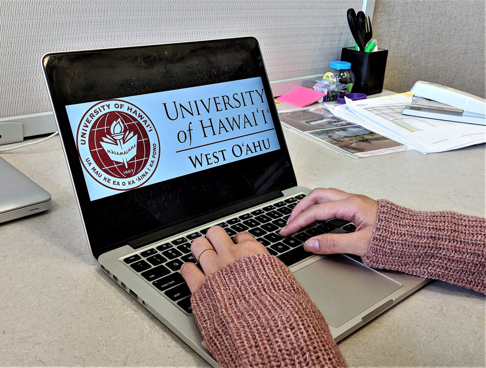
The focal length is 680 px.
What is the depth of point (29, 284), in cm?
60.9
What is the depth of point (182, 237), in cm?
66.5
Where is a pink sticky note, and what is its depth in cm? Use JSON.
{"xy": [302, 97], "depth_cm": 118.0}
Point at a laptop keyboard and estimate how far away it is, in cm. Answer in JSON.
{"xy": [250, 223], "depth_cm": 69.4}
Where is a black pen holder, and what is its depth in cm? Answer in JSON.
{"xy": [366, 69], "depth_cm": 121.7}
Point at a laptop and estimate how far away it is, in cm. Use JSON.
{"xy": [194, 174], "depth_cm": 71.4}
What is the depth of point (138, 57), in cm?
69.4
